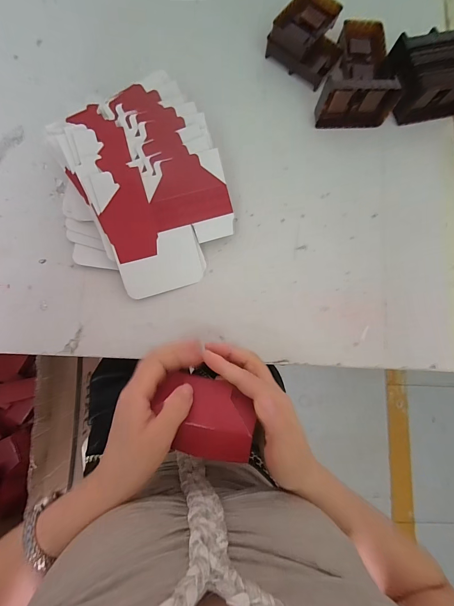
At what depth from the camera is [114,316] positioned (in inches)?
13.89

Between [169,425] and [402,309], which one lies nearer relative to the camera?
[169,425]

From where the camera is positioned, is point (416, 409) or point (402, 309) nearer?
point (402, 309)

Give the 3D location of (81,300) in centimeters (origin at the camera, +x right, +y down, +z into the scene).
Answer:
(-17.6, -0.3, 35.4)

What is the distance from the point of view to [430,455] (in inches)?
43.88

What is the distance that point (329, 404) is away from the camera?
1.07 m

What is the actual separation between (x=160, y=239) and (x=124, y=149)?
0.349 feet

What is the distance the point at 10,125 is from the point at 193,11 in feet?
0.98

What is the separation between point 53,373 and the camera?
0.66 metres

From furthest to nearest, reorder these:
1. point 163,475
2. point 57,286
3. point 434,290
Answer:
point 434,290 → point 57,286 → point 163,475

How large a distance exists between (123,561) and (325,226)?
382 millimetres

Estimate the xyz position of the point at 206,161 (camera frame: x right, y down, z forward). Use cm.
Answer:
(-2.5, -16.7, 34.8)

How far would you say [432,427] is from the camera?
3.662ft

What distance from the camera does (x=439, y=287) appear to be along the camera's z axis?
390 mm

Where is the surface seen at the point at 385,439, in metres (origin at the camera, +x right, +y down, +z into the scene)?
(0.560, 0.483, 1.082)

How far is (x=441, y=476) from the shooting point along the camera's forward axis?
1108 mm

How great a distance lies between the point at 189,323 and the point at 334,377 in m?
0.87

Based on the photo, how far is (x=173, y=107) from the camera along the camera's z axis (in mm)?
339

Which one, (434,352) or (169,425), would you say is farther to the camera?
(434,352)

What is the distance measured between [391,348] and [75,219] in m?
0.42

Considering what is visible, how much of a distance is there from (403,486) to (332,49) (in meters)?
1.27

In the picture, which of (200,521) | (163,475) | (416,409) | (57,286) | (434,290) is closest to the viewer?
(200,521)

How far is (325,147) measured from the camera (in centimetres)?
40.6
